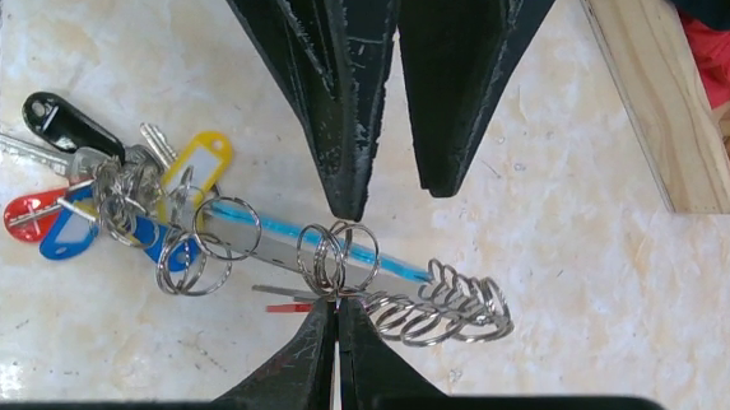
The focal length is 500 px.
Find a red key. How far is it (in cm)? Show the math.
Position in the image: (38, 204)
Edge pixels: (32, 194), (41, 239)
Size in pixels = sqrt((41 - 32)**2 + (239 - 194)**2) = 46 px
Real size ~ 2.1 cm
Distance = focal length * real size / size in pixels = 500 * 2.1 / 46 = 22.8 cm
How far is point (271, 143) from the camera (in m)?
0.277
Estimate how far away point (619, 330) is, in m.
0.418
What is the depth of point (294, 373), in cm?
8.8
